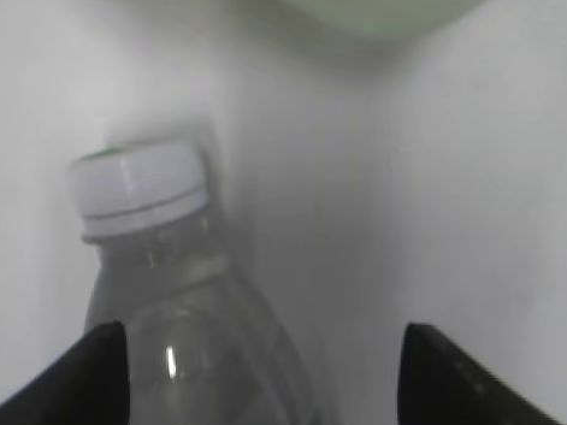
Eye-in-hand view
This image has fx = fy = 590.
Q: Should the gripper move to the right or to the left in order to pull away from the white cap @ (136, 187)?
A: right
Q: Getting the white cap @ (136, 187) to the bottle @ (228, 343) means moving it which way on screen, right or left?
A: right
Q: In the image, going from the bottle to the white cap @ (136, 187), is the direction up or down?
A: up
